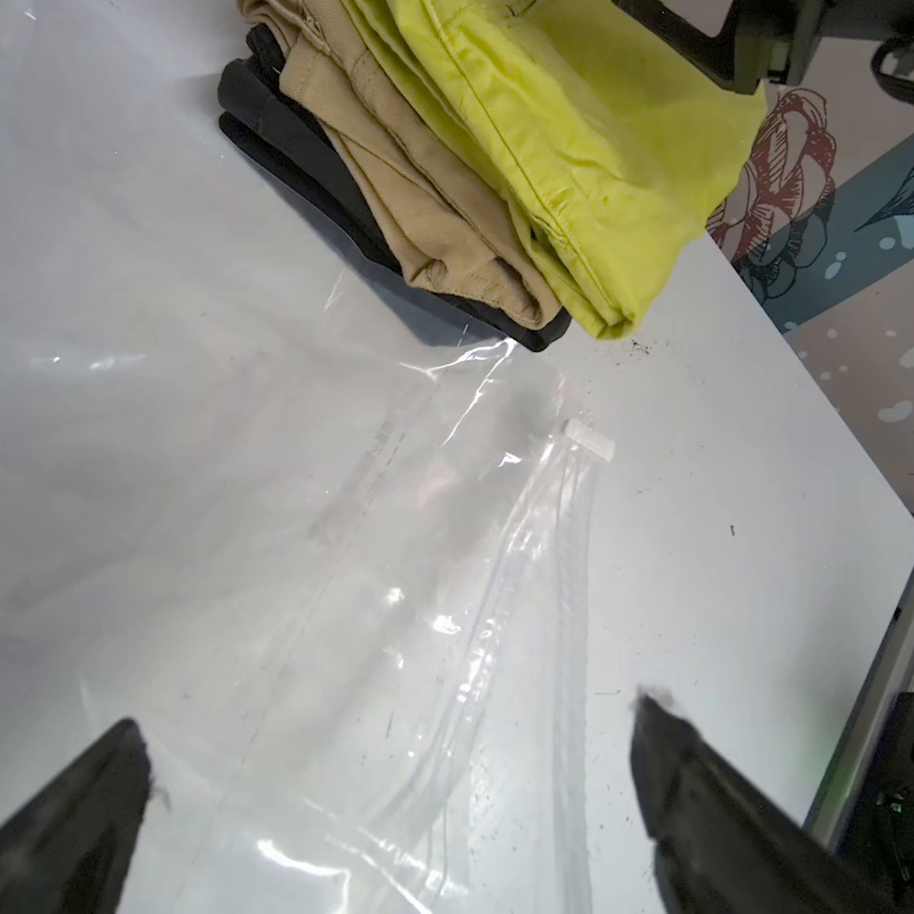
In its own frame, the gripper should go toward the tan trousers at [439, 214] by 26 mm right and 67 mm up.
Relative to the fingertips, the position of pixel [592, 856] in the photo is lower.
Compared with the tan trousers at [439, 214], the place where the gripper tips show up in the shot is lower.
